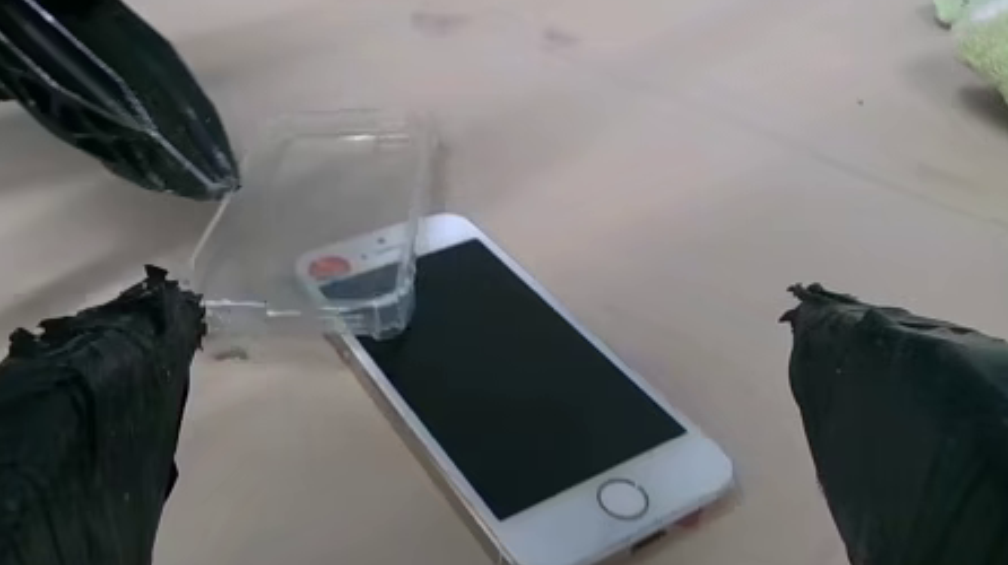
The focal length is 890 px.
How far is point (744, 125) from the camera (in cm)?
30.5
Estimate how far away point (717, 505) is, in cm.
17.7
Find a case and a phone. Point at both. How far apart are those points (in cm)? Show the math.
Case: pixel (328, 177), depth ≈ 28.0 cm
Phone: pixel (563, 459), depth ≈ 18.4 cm
Difference in the image plane ≈ 8.8 cm
Depth difference = 28.0 - 18.4 = 9.6 cm
Total distance = √(difference in the image plane² + depth difference²) = √(8.8² + 9.6²) = 13.0 cm
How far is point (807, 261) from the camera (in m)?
0.24
